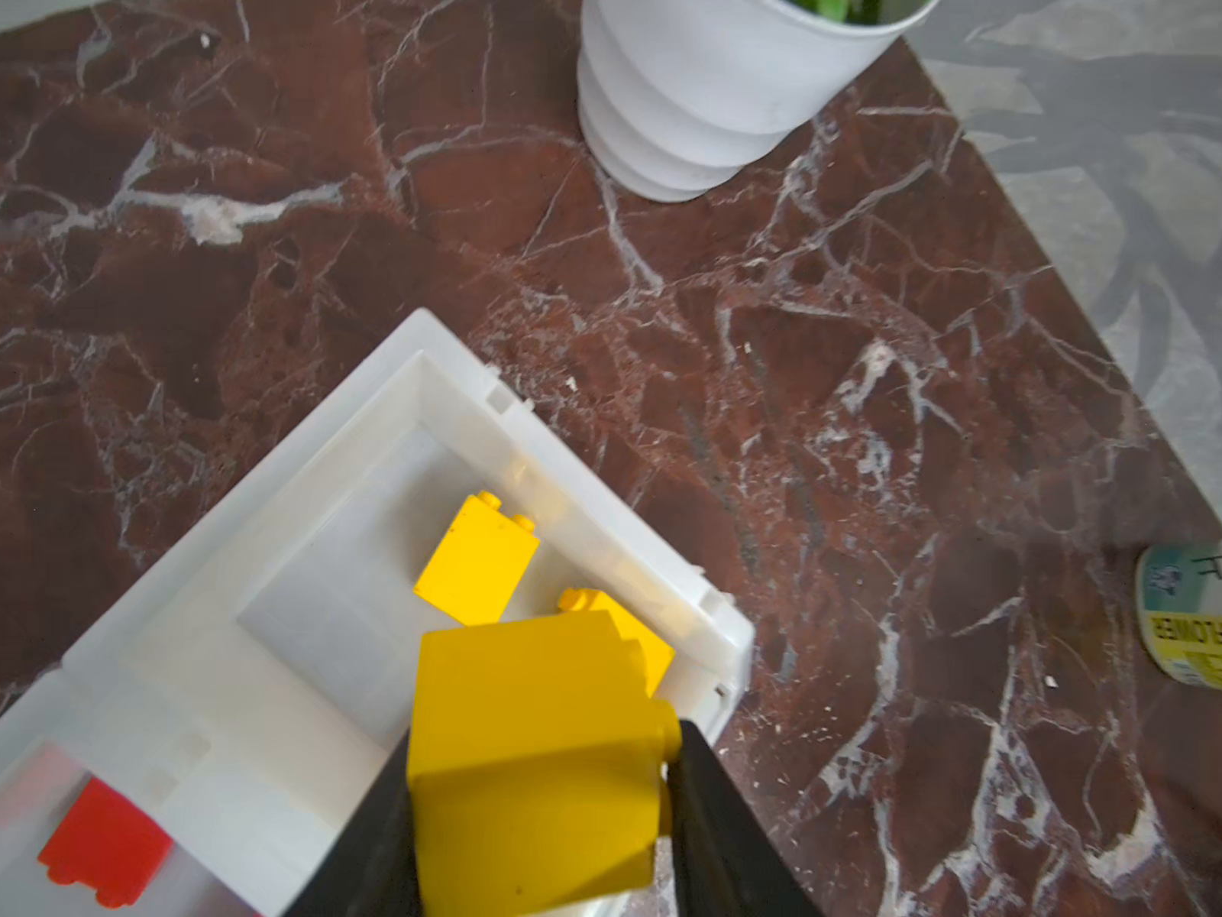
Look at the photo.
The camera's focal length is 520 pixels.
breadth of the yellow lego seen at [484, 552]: 3.1 cm
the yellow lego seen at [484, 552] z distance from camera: 19.1 cm
